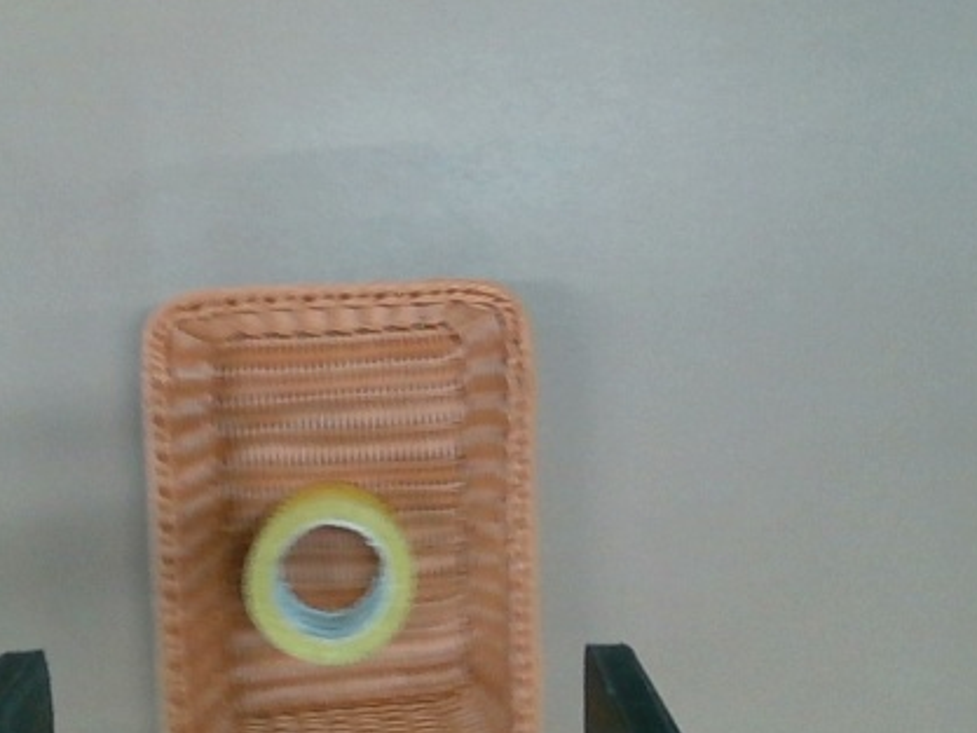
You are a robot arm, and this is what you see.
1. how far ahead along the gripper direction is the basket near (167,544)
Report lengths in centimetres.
41.2 cm
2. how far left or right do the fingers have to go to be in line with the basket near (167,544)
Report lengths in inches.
left 4.8 in
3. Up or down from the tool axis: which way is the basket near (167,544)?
down
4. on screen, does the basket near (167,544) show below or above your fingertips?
above
